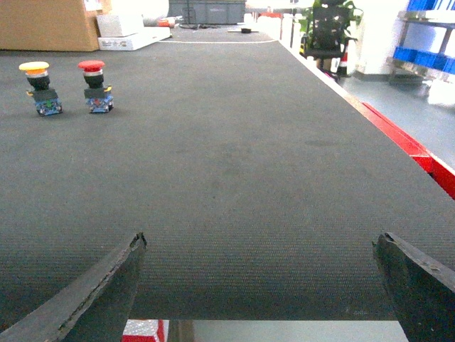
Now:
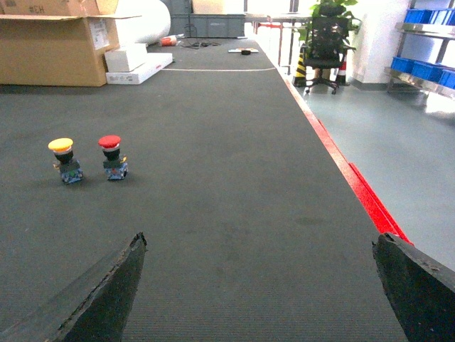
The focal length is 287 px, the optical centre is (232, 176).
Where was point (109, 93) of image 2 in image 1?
[101, 56]
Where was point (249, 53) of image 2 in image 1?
[250, 31]
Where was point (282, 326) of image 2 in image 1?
[295, 233]
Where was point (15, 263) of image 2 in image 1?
out of view
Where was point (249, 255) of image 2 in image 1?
[251, 170]
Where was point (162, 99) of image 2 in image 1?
[157, 60]
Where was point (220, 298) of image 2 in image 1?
[215, 206]
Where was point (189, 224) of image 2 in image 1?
[180, 145]
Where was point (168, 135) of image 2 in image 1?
[161, 83]
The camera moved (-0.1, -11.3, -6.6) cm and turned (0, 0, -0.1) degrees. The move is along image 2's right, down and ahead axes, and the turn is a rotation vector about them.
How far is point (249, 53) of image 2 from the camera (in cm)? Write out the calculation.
Same point in image 1: (250, 31)
Lens distortion: small
Without the rotation = (250, 31) rotated by (0, 0, 0.1) degrees = (250, 31)
Parallax in y = 31 - 53 = -22 px
Pixels from centre = 31 - 176 = -145 px
Depth = (focal length * move down - pixels from centre * move ahead) / parallax = (287 * (-11.3) - (-145) * (-6.6)) / (-22) = (-3243.1 - 957) / (-22) = -4200.1 / (-22) = 190.9 cm
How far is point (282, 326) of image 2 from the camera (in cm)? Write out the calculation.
Same point in image 1: (295, 233)
Lens distortion: small
Without the rotation = (295, 233) rotated by (0, 0, 0.1) degrees = (295, 233)
Parallax in y = 233 - 326 = -93 px
Pixels from centre = 233 - 176 = 57 px
Depth = (focal length * move down - pixels from centre * move ahead) / parallax = (287 * (-11.3) - 57 * (-6.6)) / (-93) = (-3243.1 - (-376.2)) / (-93) = -2866.9 / (-93) = 30.8 cm
